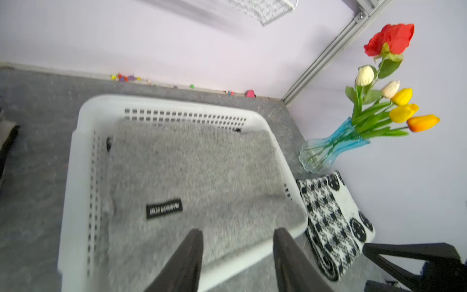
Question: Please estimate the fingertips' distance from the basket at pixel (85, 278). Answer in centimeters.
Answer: 16.5 cm

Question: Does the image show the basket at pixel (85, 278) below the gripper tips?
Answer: yes

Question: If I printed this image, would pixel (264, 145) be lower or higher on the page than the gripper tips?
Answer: higher

